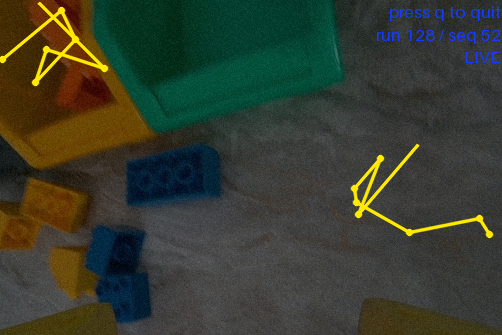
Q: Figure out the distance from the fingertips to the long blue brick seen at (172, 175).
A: 13.4cm
